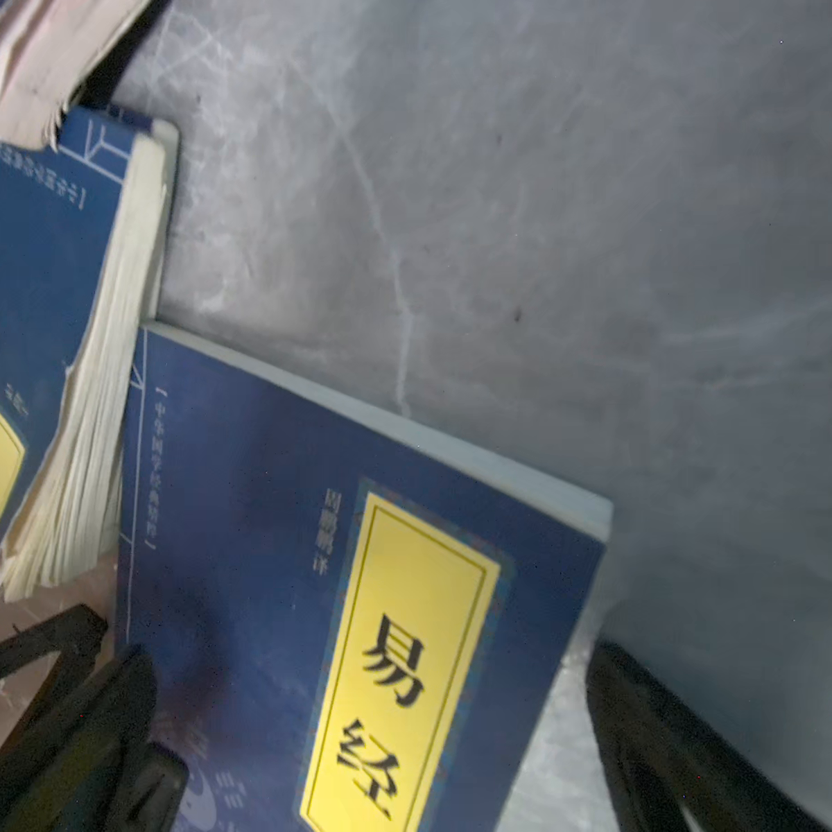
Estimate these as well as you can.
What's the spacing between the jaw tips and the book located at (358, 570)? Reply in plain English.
About 19 millimeters.
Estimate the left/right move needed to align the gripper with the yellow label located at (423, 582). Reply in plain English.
13 millimeters to the right, more or less.
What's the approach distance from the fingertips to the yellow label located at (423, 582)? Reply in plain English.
Around 9 millimeters forward.
